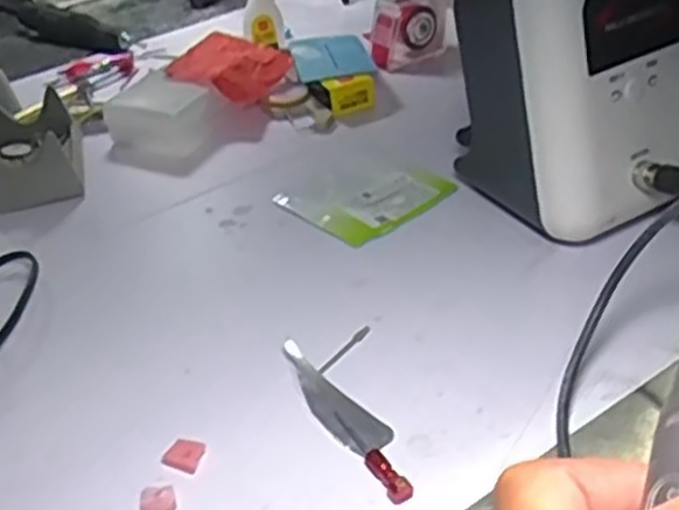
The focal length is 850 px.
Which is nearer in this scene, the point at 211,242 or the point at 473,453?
the point at 473,453

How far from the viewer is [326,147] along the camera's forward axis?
604mm

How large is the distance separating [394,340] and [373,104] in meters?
0.27

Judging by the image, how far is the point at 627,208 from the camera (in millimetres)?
464

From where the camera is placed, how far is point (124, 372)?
0.42 m

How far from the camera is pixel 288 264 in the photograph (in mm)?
489

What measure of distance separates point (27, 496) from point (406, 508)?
0.16m

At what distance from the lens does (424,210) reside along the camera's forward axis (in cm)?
52.3

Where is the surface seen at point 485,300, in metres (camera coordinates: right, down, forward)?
(0.078, 0.024, 0.454)

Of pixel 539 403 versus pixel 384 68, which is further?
pixel 384 68

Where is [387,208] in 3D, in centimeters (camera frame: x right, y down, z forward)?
(3.0, -2.8, 52.3)

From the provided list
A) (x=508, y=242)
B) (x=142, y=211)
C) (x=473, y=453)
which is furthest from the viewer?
(x=142, y=211)

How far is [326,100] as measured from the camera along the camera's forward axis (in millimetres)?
641

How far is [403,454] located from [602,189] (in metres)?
0.19

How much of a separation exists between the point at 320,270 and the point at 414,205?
7.9 cm

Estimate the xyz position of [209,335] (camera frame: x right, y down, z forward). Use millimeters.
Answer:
(-68, 42, 442)

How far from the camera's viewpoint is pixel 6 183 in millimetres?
556

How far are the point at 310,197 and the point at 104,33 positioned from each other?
1.157ft

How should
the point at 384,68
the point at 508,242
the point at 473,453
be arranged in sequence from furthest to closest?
the point at 384,68 > the point at 508,242 > the point at 473,453

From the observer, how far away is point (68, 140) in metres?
0.62

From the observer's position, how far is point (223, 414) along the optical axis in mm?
393

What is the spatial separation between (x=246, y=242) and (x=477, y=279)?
0.14m

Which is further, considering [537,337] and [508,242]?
[508,242]
